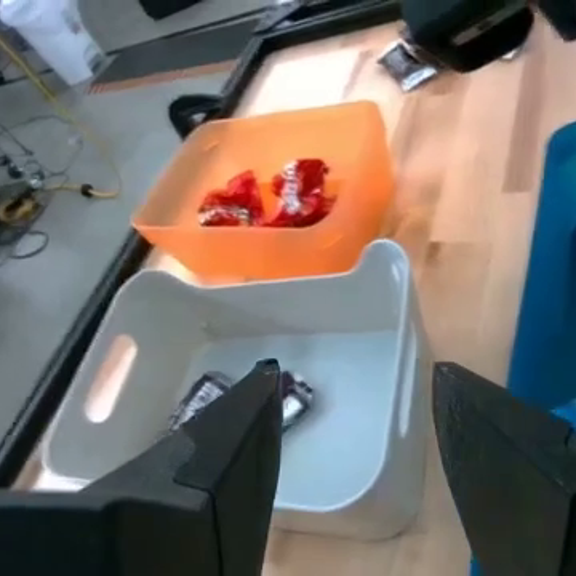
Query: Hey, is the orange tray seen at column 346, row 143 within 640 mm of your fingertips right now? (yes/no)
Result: yes
